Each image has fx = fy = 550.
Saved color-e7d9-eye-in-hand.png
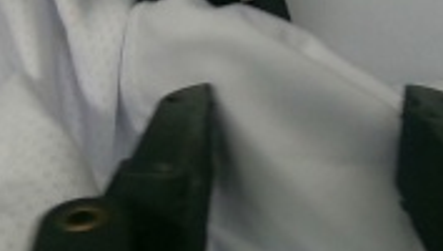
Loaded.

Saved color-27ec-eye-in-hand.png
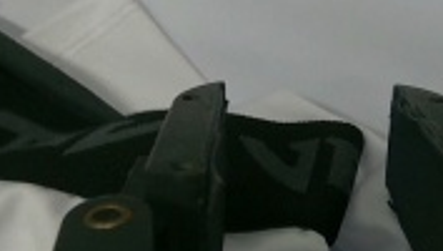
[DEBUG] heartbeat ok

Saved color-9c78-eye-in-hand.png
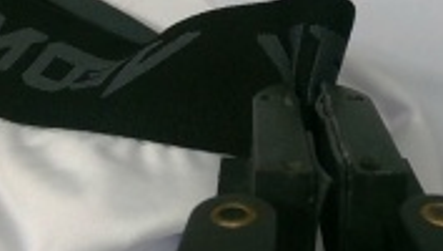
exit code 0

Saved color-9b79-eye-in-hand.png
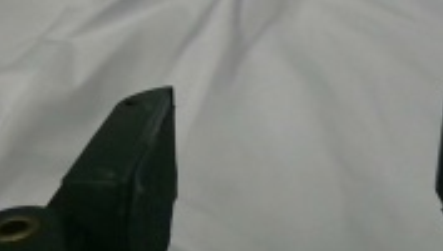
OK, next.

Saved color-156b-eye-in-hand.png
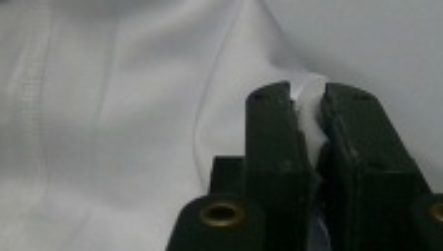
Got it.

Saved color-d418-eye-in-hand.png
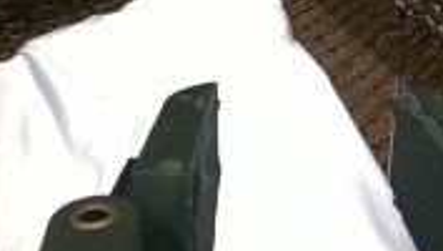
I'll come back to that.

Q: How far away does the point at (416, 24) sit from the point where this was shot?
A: 31.9 centimetres
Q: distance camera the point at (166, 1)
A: 29.4 centimetres
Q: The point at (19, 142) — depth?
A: 25.3 centimetres
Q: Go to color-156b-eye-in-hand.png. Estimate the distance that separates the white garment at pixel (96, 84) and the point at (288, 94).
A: 8.3 centimetres
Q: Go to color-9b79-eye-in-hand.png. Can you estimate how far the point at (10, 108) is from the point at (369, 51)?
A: 15.1 centimetres
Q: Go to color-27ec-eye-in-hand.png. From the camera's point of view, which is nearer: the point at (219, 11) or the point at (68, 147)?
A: the point at (68, 147)
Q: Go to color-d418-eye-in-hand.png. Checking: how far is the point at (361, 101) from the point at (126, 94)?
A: 12.3 centimetres
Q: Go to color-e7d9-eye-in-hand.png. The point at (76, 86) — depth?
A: 12.8 centimetres
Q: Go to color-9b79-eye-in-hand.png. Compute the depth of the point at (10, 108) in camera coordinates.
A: 22.2 centimetres
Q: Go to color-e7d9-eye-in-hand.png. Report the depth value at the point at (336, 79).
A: 9.8 centimetres
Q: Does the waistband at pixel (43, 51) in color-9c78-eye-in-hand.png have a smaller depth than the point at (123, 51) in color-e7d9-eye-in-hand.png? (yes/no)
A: no
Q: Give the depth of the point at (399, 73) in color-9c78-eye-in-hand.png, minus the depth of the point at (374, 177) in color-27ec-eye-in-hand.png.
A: 2.1 centimetres
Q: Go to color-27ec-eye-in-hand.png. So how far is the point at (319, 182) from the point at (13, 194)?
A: 7.3 centimetres
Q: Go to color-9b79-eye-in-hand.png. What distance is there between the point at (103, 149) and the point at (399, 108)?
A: 16.3 centimetres
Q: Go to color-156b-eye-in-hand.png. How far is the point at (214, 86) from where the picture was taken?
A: 14.0 centimetres
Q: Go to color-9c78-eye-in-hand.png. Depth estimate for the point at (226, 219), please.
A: 7.2 centimetres
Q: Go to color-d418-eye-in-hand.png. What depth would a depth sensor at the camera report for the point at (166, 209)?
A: 7.2 centimetres
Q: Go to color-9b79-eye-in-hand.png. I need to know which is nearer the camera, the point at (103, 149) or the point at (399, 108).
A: the point at (103, 149)
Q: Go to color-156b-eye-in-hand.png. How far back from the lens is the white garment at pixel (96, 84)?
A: 17.1 centimetres
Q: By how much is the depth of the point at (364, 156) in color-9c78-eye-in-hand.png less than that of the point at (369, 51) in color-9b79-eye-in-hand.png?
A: 15.6 centimetres
